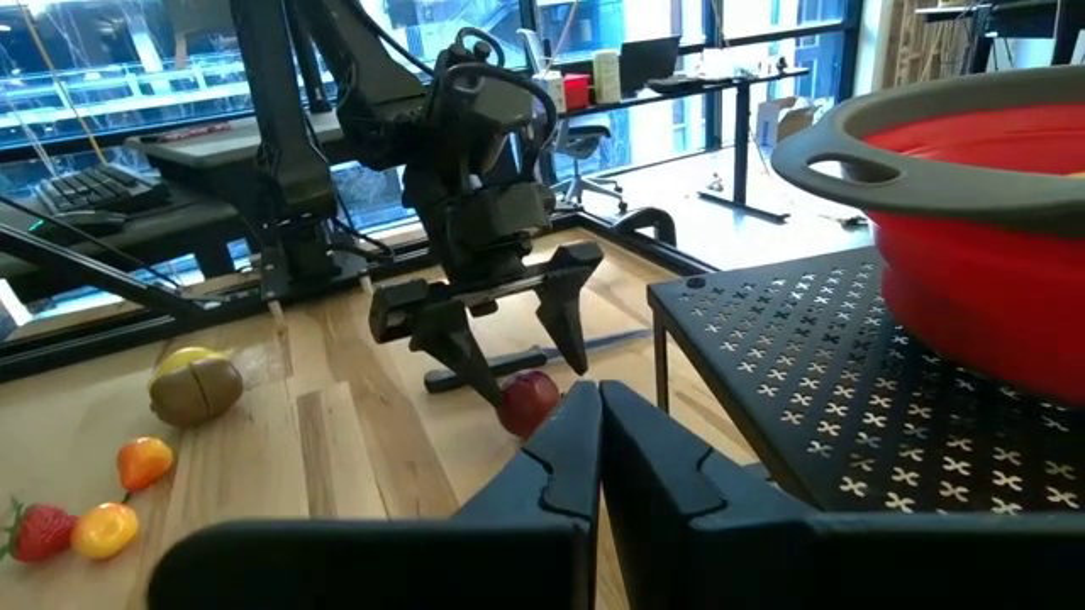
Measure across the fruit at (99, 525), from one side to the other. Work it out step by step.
Real size ≈ 3.0 cm
Opposite edges: (87, 513), (122, 548)
Size in the image = √((122 − 87)² + (548 − 513)²) = 49 px
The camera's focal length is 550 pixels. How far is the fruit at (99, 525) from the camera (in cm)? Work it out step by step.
Distance from the camera = focal length × real size ÷ size in the image = 550 × 3.0 ÷ 49 = 33.7 cm
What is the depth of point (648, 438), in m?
0.078
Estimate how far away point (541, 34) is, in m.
3.566
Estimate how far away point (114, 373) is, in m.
0.558
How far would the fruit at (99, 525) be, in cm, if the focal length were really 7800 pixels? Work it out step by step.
Distance from the camera = focal length × real size ÷ size in the image = 7800 × 3.0 ÷ 49 = 477.6 cm
